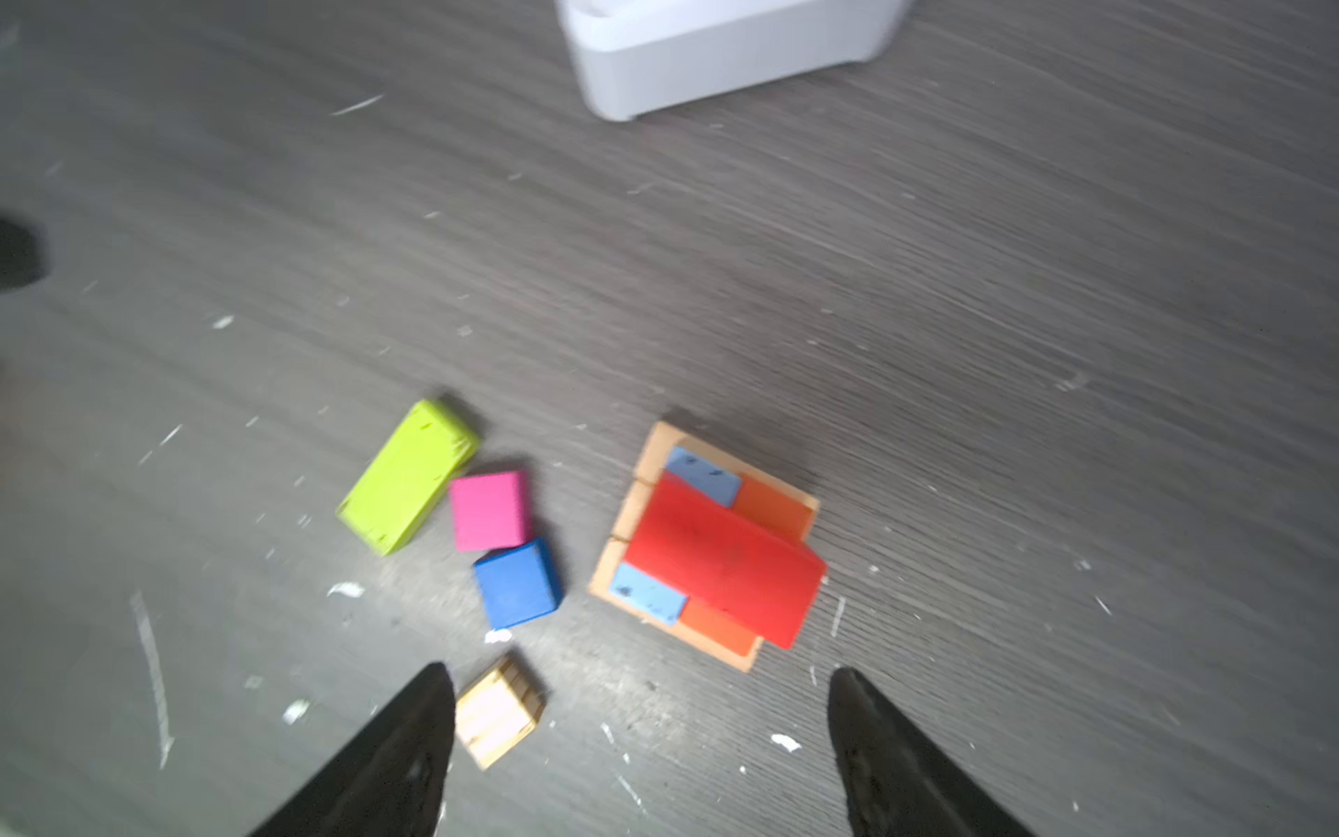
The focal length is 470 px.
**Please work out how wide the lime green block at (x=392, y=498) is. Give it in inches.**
Something like 1.3 in.

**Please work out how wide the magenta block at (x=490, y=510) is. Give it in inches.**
Something like 1.3 in.

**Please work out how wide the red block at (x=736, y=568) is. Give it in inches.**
Something like 1.1 in.

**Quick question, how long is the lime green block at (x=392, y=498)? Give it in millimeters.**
Maybe 64 mm.

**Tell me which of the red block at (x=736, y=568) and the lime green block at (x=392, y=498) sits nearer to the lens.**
The red block is closer to the camera.

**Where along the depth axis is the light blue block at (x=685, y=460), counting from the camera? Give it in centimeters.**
Its depth is about 18.0 cm.

